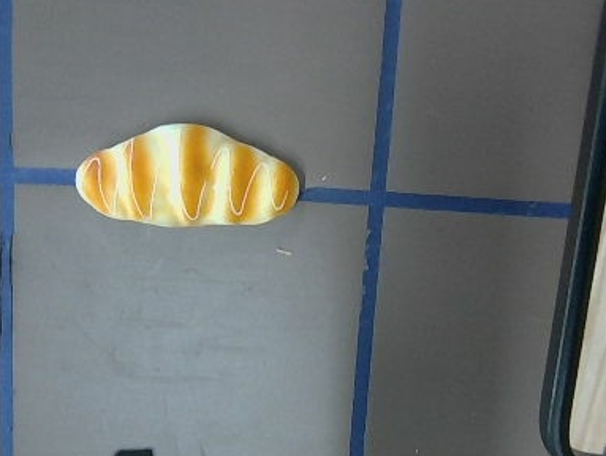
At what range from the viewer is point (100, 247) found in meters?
0.486

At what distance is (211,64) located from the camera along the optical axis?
1.546ft

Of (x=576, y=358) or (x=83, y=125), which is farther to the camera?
(x=83, y=125)

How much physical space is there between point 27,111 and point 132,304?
0.454 feet

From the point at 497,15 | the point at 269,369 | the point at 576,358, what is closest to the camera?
the point at 576,358

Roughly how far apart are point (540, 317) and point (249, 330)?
0.630 feet

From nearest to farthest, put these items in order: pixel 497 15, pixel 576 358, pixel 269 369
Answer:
pixel 576 358 < pixel 497 15 < pixel 269 369

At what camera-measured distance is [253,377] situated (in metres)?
0.492

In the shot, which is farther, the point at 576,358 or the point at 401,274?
the point at 401,274

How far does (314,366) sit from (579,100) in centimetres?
24.0

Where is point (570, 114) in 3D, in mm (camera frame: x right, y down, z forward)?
(168, -71, 466)

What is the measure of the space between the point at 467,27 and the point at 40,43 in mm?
265

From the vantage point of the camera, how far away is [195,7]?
0.468 meters

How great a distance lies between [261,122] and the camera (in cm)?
47.4

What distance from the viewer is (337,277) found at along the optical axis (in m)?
0.482

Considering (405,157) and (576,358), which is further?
(405,157)

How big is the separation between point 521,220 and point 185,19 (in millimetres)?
245

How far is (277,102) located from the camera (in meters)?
0.472

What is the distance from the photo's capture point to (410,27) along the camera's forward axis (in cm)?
46.4

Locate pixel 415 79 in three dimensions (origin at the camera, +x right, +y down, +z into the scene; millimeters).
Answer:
(70, -92, 467)

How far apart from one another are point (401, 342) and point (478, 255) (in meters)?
0.076

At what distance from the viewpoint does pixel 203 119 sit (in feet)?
1.558

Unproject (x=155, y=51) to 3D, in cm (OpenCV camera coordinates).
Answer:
(-9.1, -10.9, 47.2)
